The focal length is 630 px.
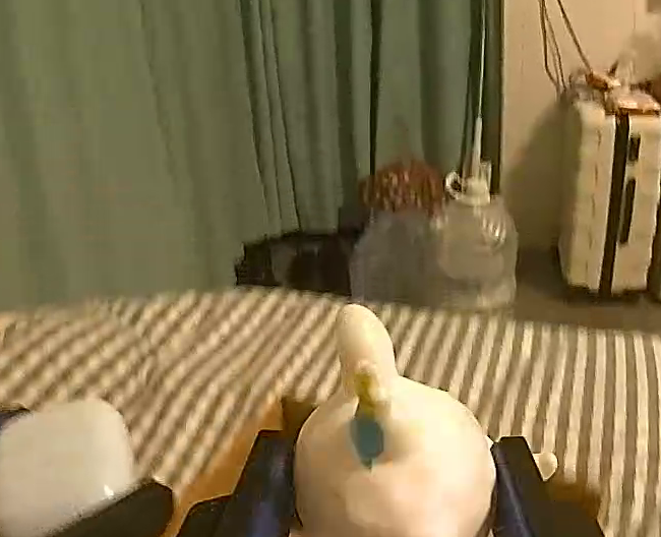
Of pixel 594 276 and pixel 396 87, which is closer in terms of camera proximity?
pixel 594 276

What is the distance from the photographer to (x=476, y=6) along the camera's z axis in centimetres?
197.5

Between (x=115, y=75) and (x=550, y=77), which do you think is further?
(x=550, y=77)

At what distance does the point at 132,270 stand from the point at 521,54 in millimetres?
1406

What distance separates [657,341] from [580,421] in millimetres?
143

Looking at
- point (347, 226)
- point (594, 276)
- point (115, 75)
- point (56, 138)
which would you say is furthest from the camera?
point (347, 226)

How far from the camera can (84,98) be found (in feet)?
4.08

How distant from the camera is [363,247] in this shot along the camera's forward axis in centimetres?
190.9

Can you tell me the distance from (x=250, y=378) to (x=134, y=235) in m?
1.05

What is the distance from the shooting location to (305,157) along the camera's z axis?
2.29 meters

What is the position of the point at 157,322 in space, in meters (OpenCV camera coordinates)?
(-0.157, 0.048, 0.550)

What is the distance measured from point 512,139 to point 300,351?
173.5cm

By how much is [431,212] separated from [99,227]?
3.729ft

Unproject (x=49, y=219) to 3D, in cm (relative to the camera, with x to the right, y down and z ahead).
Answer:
(-56.8, -10.0, 117.0)

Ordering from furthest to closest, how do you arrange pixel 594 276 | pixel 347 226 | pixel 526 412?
pixel 347 226, pixel 594 276, pixel 526 412

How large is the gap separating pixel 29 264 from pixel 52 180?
17.7 cm

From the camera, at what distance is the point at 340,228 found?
7.871ft

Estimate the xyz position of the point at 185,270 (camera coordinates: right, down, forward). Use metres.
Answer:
(-0.408, 0.003, 1.733)

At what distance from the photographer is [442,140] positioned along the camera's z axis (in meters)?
2.22

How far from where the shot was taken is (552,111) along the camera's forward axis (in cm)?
198.1

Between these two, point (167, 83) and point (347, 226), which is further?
point (347, 226)

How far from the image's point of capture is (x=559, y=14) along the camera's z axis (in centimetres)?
184.2

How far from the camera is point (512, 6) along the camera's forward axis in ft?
6.20
